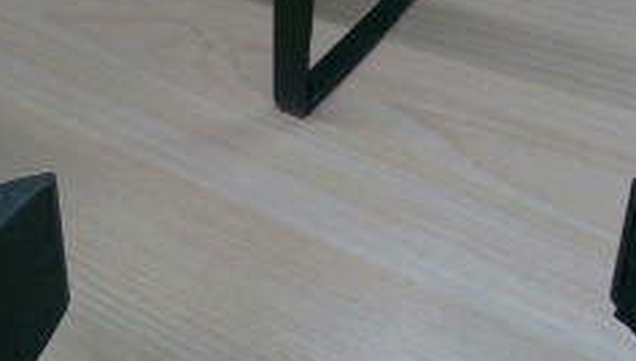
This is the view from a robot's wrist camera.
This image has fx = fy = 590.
Q1. What is the true 3D distance from the point at (x=168, y=206) to the point at (x=268, y=111), in centimetres? Roughly is fine. Number only.
A1. 4

Q2. For the point at (x=136, y=171) and the point at (x=626, y=4), which is farther from the camera?
A2. point at (x=626, y=4)

Q3. Say whether the point at (x=268, y=111) sits closer to the lens than the point at (x=297, y=219) does.
A3. No.

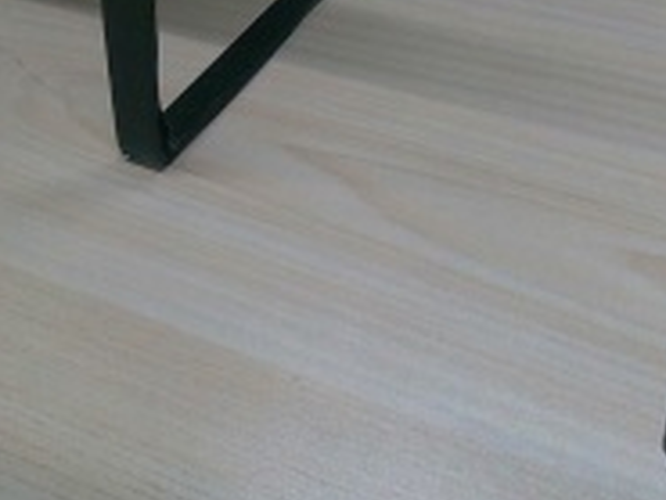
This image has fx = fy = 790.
Q4. What is the true 3D distance from the point at (x=84, y=102) to the point at (x=365, y=73), in centimetres? Roughly is fine. Number only.
A4. 6

Q5. For the point at (x=84, y=102) and the point at (x=649, y=16), which is farther from the camera?
A5. point at (x=649, y=16)

Q6. Say whether the point at (x=559, y=181) sits closer to the lens than the point at (x=239, y=239) does.
A6. No.

